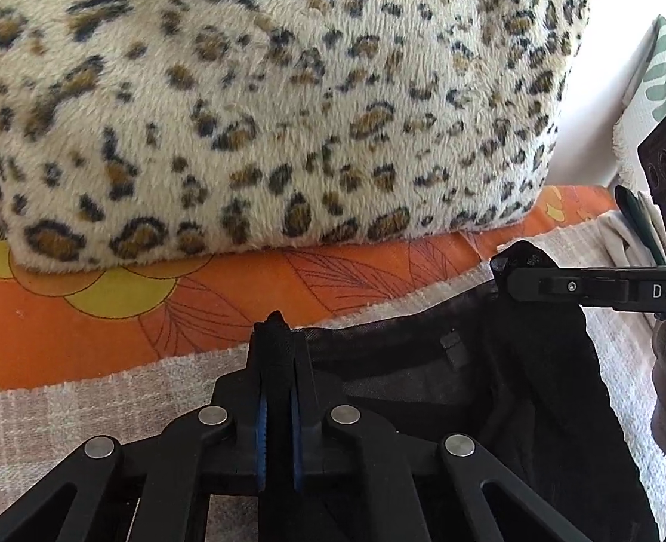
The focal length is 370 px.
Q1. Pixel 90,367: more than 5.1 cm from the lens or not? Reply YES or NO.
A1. YES

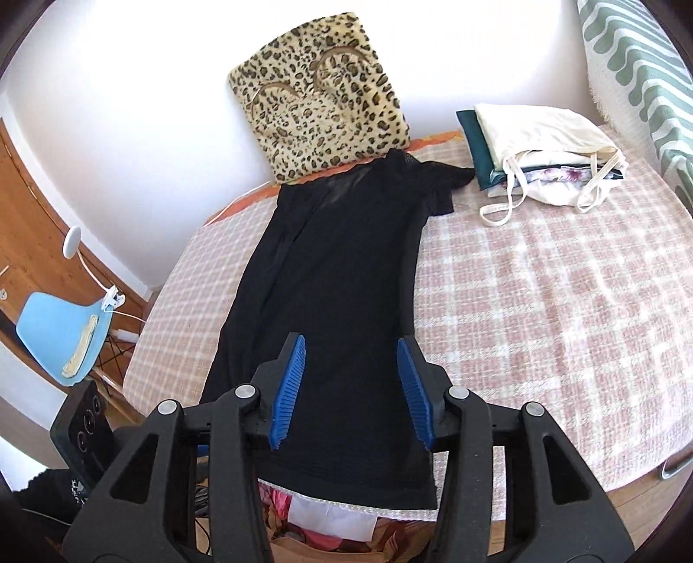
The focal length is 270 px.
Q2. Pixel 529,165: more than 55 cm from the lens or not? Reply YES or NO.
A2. NO

